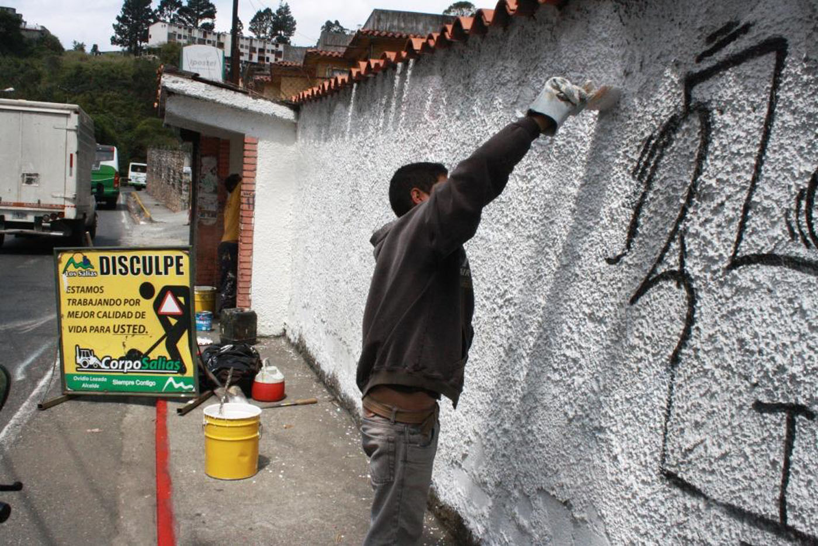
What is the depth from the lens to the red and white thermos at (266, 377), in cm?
676.2
